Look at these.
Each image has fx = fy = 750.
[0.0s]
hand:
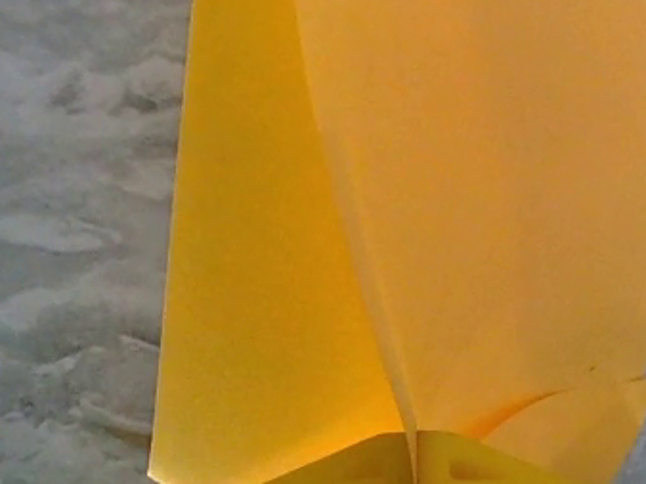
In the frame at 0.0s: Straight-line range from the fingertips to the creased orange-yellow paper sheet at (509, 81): 5.1 cm.
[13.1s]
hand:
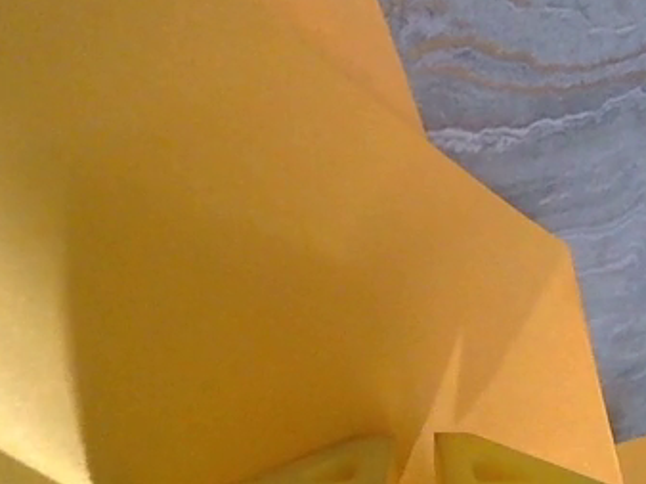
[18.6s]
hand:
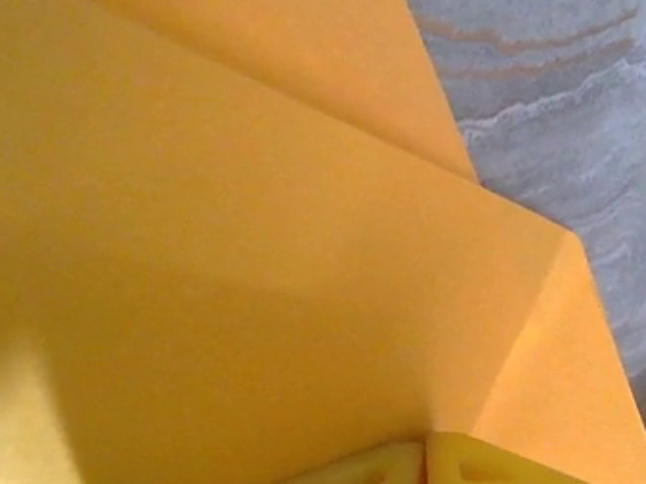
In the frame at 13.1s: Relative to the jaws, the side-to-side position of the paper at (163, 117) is 2.1 cm left.
